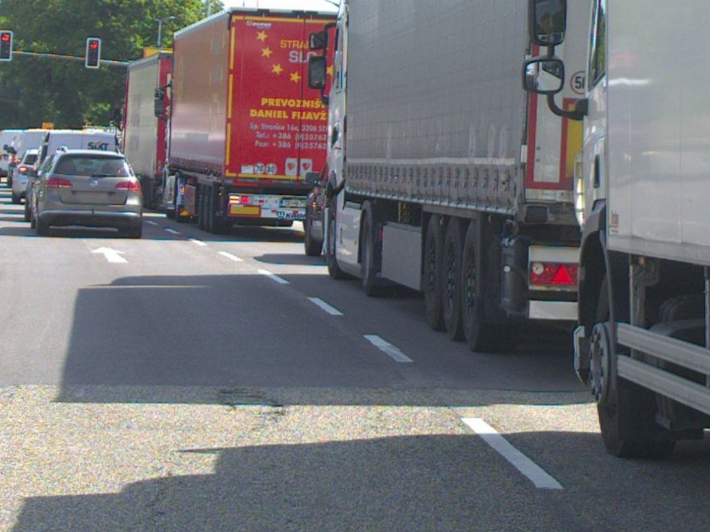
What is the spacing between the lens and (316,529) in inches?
451

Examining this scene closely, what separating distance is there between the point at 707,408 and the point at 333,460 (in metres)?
2.69

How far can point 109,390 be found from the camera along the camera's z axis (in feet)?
57.8

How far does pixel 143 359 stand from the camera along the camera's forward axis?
2026cm

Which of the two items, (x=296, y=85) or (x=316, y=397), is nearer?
(x=316, y=397)

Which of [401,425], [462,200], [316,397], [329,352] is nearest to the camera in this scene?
[401,425]

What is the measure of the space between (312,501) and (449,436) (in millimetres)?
3081

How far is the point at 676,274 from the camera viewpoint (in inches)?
528

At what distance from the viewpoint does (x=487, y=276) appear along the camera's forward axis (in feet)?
72.8

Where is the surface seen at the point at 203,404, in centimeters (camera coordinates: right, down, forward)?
(-92, 84, 1692)

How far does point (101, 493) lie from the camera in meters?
12.5

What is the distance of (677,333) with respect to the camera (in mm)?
13357

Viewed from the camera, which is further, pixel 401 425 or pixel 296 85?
pixel 296 85

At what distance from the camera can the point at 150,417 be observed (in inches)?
629

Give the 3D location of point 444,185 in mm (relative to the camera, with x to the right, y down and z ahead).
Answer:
(793, -702, 24525)

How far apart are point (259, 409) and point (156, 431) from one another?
1.44m

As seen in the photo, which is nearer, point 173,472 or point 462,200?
point 173,472

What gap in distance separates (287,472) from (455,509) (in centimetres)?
143

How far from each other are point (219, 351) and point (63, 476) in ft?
26.7

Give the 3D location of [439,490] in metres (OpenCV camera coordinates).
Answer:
(0.39, 1.03, 12.98)

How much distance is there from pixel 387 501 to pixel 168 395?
5.26 m

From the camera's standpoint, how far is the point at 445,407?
56.1ft

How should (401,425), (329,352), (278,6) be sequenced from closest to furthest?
(401,425) → (329,352) → (278,6)
